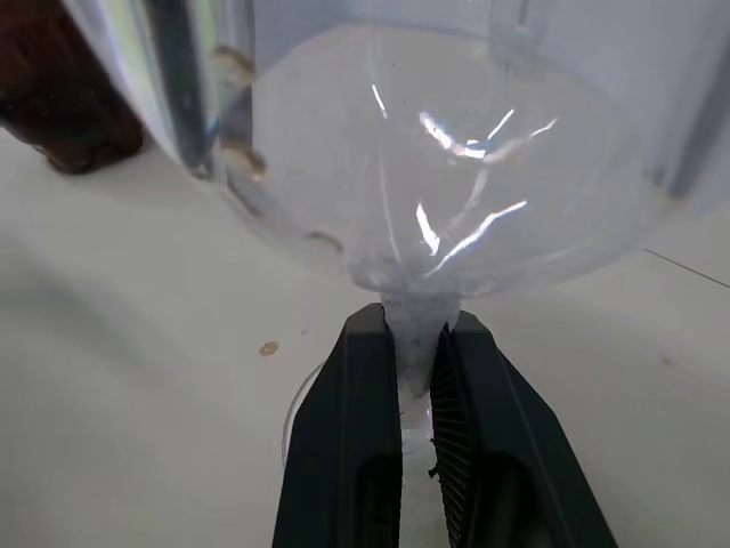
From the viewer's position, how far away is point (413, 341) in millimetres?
79

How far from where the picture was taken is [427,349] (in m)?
0.081

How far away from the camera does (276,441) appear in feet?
0.429

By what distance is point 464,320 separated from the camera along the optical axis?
0.082 m

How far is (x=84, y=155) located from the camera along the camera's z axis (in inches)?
9.75

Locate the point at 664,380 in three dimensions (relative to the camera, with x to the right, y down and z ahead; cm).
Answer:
(9.7, 3.4, 14.0)

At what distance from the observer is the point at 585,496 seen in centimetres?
5.8

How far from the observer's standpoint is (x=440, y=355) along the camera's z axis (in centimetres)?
7.8

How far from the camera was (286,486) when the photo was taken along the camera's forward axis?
0.187 feet

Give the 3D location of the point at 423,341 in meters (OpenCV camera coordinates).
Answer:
(0.012, 0.012, 0.079)

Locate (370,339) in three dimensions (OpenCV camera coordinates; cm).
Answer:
(0.2, 1.1, 7.6)

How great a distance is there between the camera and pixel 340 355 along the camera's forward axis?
2.93 inches
